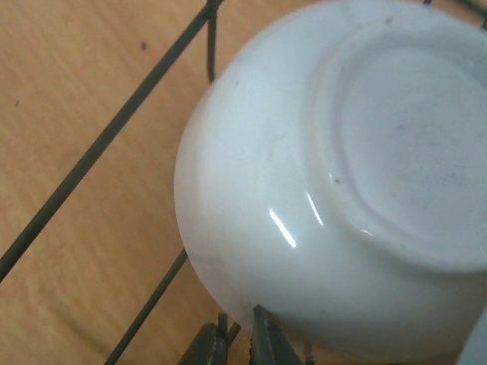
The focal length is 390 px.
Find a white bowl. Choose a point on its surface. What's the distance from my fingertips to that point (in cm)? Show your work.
Where the fingertips would meet: at (238, 343), depth ≈ 9.5 cm
White bowl: at (365, 177), depth ≈ 8.9 cm
Forward = object depth - fingertip depth = 8.9 - 9.5 = -0.6 cm
Right of the fingertips ≈ 2.9 cm
Down from the fingertips ≈ -4.0 cm
Distance = sqrt(forward^2 + right^2 + down^2) = sqrt((-0.6)^2 + 2.9^2 + (-4.0)^2) = 5.0 cm
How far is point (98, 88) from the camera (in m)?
0.157
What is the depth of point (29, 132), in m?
0.150
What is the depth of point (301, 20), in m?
0.102
